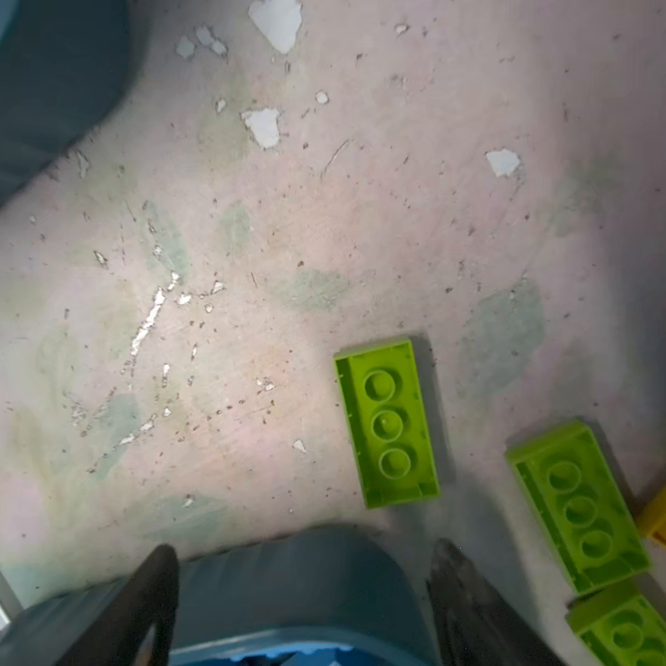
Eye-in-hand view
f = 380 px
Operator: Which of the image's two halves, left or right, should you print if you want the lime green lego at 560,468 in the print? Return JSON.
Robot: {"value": "right"}
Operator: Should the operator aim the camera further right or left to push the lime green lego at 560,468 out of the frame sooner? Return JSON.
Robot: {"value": "left"}
